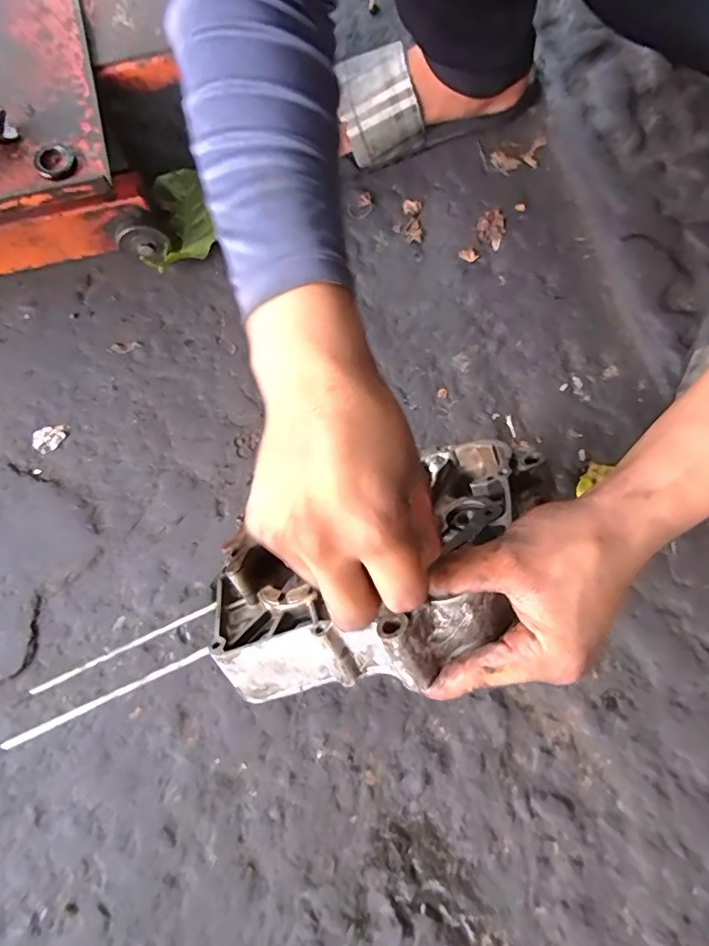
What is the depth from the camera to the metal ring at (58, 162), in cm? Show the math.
Edge pixels: (33, 161), (78, 161)
Real size parallel to the image plane: about 3.1 cm
Apparent size = 78 - 33 = 45 px
Focal length: about 500 px
Depth = focal length * real size / apparent size = 500 * 3.1 / 45 = 34.4 cm
